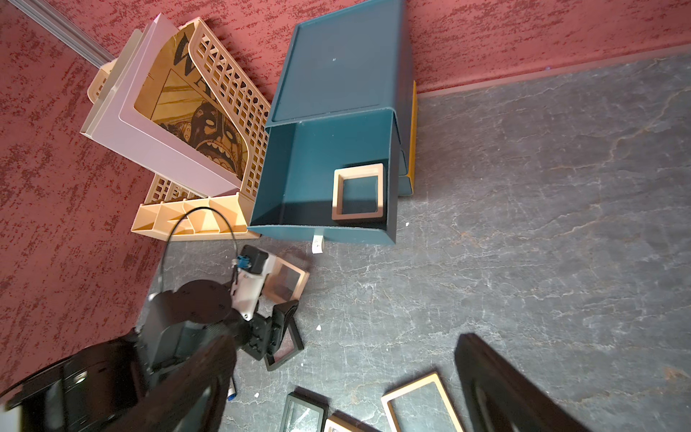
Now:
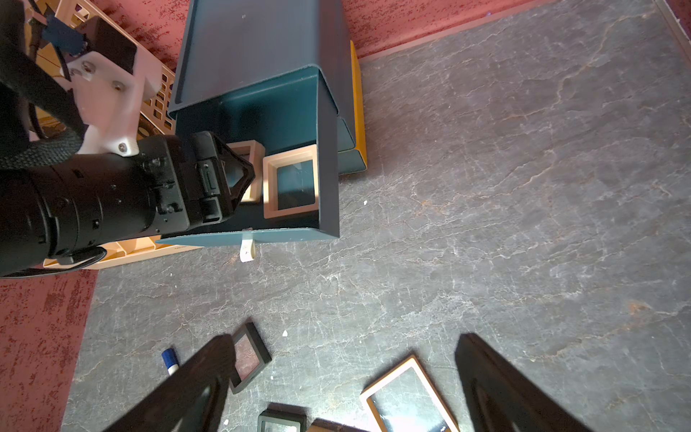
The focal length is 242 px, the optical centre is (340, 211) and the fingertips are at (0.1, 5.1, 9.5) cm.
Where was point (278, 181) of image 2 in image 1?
[344, 190]
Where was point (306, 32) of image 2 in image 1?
[386, 80]
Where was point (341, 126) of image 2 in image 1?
[401, 155]
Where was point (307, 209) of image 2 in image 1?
[369, 216]
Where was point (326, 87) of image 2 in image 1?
[396, 125]
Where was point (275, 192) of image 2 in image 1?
[341, 198]
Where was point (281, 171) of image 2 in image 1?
[348, 182]
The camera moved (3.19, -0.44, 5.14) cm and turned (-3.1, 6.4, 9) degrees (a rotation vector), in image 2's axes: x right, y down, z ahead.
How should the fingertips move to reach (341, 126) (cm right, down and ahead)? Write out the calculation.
In image 1: (401, 155)
Lens distortion: small
With the camera's turn undone = (401, 155) rotated by (3.1, -6.4, -9) degrees = (363, 136)
Shift in x = 363 - 341 = 22 px
Pixels from centre = 363 - 340 = 23 px
Depth = (focal length * move right - pixels from centre * move ahead) / shift = (242 * 3.19 - 23 * 5.14) / 22 = (771.98 - 118.22) / 22 = 653.76 / 22 = 29.7 cm
Right of the camera ≈ 0.1 cm
Down from the camera ≈ -9.7 cm
Offset = (right, down, depth) - fingertips = (0.1, -9.7, 29.7) - (0.1, 5.1, 9.5) = (0.0, -14.8, 20.2) cm
Between the fingers? no
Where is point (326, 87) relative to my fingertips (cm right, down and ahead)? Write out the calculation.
In image 1: (396, 125)
Lens distortion: small
With the camera's turn undone = (396, 125) rotated by (3.1, -6.4, -9) degrees = (354, 106)
Shift in x = 354 - 326 = 28 px
Pixels from centre = 354 - 340 = 14 px
Depth = (focal length * move right - pixels from centre * move ahead) / shift = (242 * 3.19 - 14 * 5.14) / 28 = (771.98 - 71.96) / 28 = 700.02 / 28 = 25.0 cm
Right of the camera ≈ -1.4 cm
Down from the camera ≈ -11.9 cm
Offset = (right, down, depth) - fingertips = (-1.4, -11.9, 25.0) - (0.1, 5.1, 9.5) = (-1.5, -17.0, 15.5) cm
Between the fingers? no
